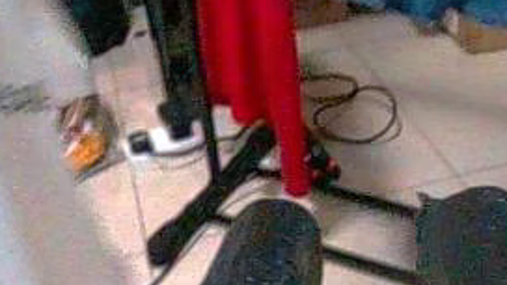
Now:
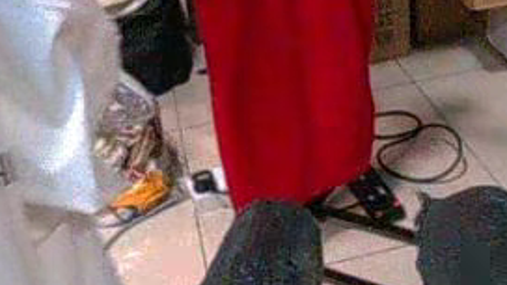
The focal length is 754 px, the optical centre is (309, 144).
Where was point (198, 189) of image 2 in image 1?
[134, 150]
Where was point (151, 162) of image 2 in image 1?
[87, 124]
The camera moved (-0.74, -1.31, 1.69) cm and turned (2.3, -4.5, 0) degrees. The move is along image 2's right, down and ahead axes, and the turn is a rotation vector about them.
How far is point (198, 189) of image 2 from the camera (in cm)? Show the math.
Match in image 1: (134, 150)
Lens distortion: small
Corrected for the turn = (134, 150) rotated by (-2.3, 4.5, 0) degrees = (195, 180)
Disparity in y = 180 − 189 = -9 px, too small to triangulate
Depth by eye ≈ 129.5 cm
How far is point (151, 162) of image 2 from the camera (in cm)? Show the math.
Match in image 1: (87, 124)
Lens distortion: small
Corrected for the turn = (87, 124) rotated by (-2.3, 4.5, 0) degrees = (150, 154)
Disparity in y = 154 − 162 = -8 px, too small to triangulate
Depth by eye ≈ 130.5 cm
